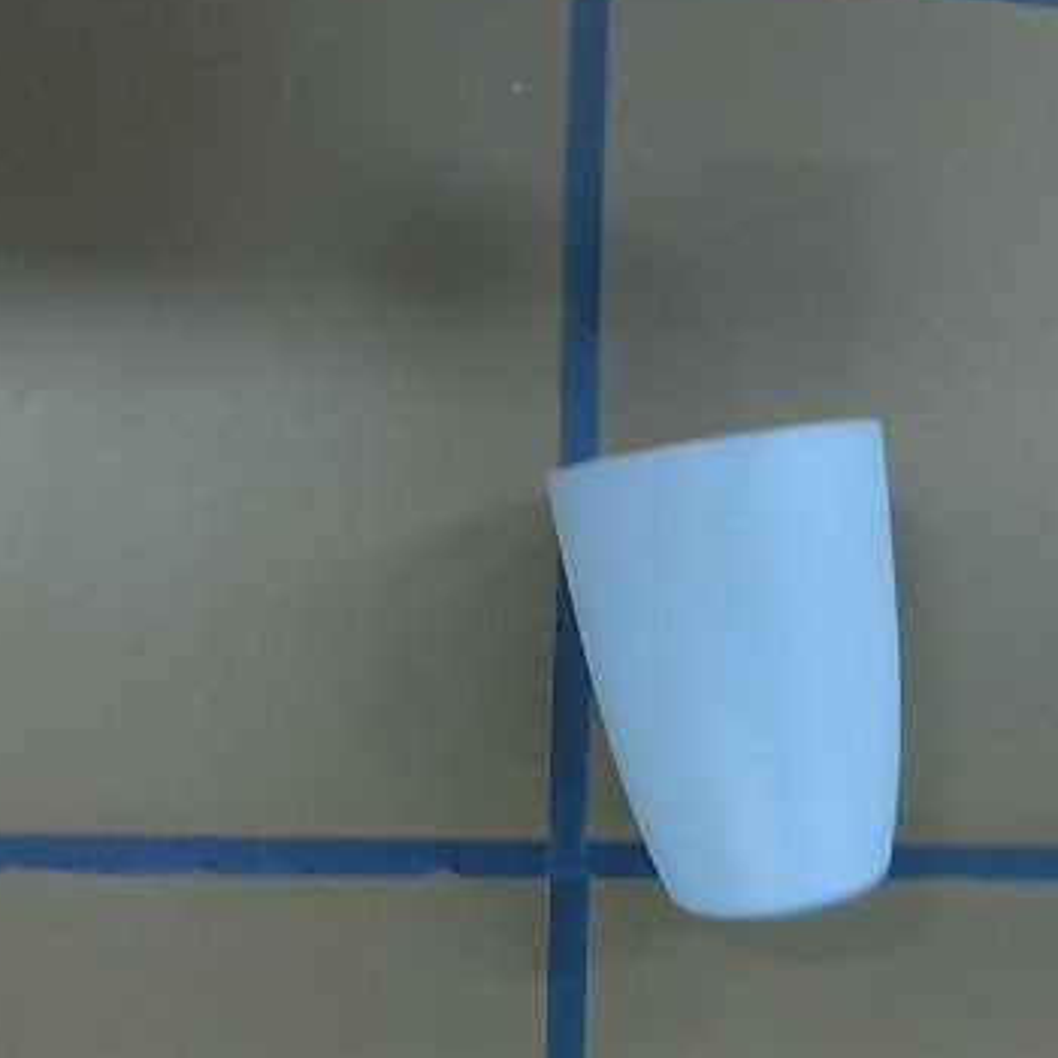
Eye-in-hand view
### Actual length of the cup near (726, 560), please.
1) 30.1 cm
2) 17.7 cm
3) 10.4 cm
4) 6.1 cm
3)

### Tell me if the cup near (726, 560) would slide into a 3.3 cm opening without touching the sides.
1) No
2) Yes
1)

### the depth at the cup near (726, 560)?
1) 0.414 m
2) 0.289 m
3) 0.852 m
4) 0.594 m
2)

